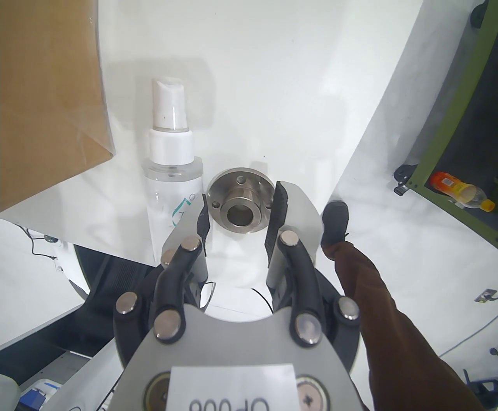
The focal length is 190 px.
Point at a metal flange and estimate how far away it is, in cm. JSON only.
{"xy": [237, 200], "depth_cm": 12.3}
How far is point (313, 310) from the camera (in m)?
0.060
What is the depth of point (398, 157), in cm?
70.0
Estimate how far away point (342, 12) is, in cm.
9.0
